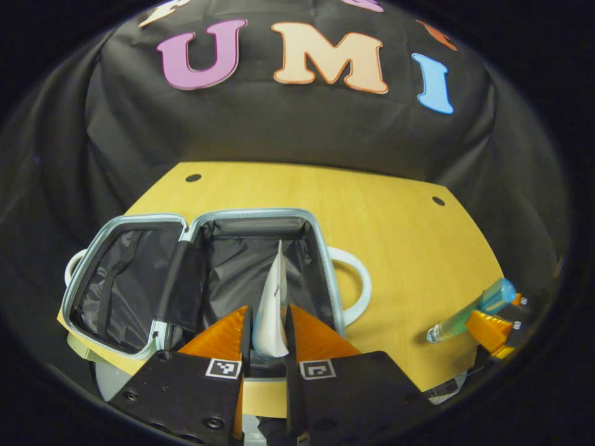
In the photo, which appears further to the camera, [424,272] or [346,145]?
[346,145]

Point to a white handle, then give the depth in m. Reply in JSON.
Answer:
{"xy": [356, 291], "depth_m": 0.322}

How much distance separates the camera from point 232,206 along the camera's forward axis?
48.9cm

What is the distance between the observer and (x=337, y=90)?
45.2cm

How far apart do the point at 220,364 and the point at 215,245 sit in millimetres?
334

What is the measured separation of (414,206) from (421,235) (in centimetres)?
14.2

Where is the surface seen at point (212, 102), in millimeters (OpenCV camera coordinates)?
(-249, -433, 469)

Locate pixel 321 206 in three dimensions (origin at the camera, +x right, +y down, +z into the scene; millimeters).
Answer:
(64, -48, 508)

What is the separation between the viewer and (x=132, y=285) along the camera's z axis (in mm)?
232

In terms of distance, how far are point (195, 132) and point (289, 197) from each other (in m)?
0.425

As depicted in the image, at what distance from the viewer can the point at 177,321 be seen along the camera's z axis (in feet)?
0.620

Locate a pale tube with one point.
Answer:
(271,310)

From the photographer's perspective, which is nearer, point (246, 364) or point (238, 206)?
point (246, 364)

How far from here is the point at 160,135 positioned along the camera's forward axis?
533 mm

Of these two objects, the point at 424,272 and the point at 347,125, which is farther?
the point at 347,125

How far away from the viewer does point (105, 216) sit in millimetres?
587

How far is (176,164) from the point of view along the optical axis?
645mm

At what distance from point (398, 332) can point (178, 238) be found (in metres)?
0.448

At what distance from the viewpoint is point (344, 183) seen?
1.992 feet
